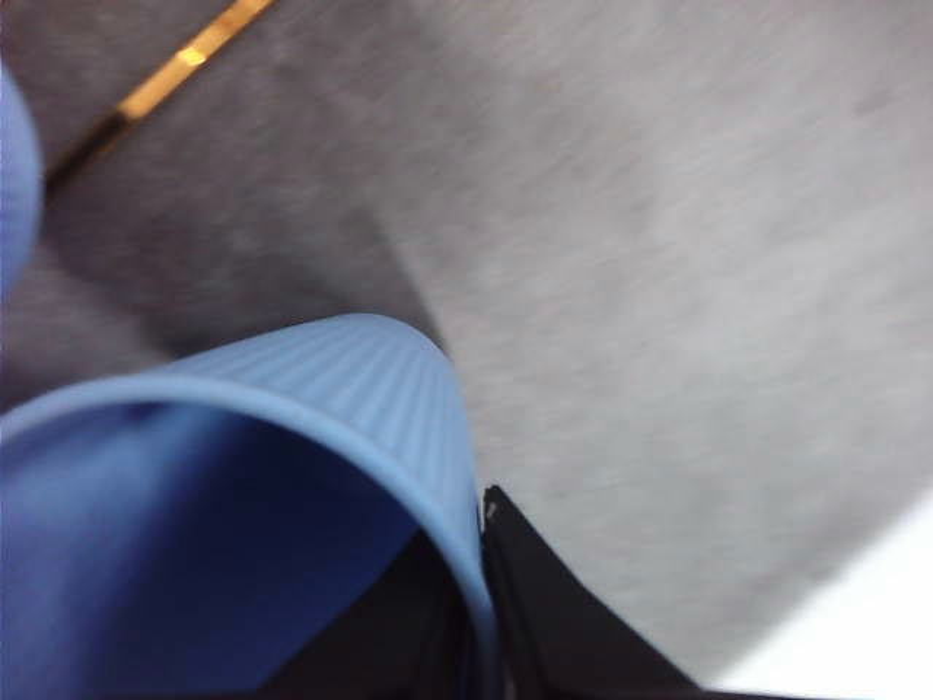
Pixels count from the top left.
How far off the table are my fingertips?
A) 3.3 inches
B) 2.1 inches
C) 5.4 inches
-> A) 3.3 inches
